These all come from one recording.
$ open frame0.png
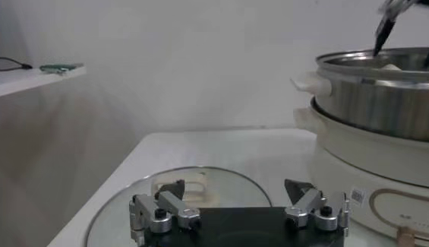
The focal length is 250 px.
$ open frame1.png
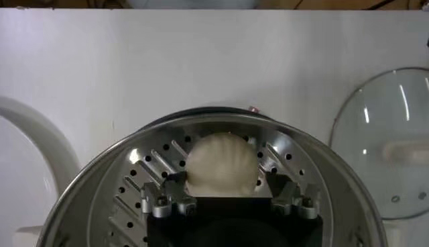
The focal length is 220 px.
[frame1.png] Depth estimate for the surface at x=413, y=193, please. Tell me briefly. I'd estimate 0.418 metres.
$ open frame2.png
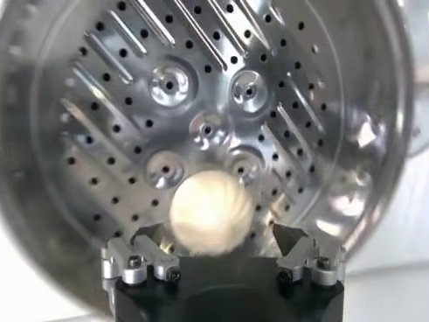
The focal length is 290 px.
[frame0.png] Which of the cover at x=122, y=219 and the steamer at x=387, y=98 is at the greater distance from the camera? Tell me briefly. The cover is the more distant one.
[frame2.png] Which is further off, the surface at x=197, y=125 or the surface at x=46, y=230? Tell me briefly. The surface at x=197, y=125, I'd say.
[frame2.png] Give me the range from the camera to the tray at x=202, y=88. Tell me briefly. 0.245 metres, roughly.
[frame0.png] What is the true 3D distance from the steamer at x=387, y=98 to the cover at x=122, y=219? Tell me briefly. About 0.400 metres, straight-line.
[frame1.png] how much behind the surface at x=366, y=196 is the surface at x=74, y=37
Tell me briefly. Close to 0.171 metres.
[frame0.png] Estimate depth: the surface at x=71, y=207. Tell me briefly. Looks like 0.890 metres.
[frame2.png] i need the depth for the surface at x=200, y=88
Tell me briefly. Around 0.244 metres.
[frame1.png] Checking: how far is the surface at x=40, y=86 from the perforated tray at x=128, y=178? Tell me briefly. roughly 0.256 metres
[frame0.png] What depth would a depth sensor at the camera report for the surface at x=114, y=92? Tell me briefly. 0.731 metres from the camera.
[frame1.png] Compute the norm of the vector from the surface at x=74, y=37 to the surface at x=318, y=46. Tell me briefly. It's about 0.406 metres.
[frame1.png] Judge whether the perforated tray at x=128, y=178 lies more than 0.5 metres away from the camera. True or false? False.
